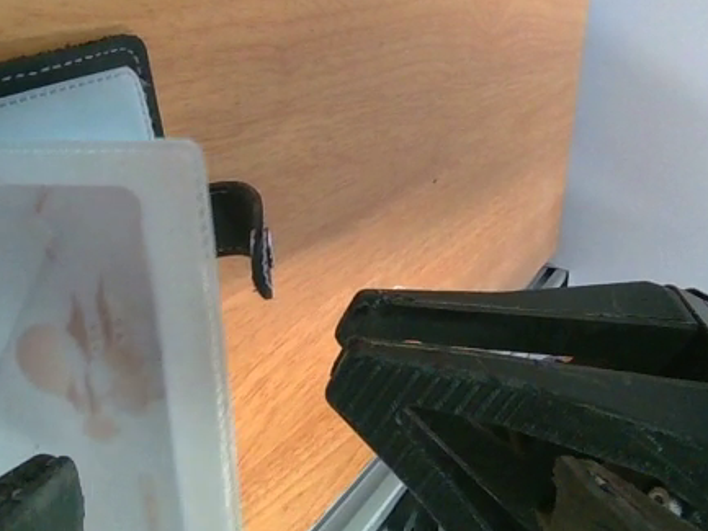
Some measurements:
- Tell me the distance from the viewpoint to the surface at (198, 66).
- 16.6 cm
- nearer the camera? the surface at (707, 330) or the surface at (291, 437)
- the surface at (707, 330)
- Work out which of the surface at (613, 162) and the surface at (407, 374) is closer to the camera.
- the surface at (407, 374)
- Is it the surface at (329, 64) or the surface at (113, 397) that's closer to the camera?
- the surface at (113, 397)
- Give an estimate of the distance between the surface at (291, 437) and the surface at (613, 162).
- 48.3 cm
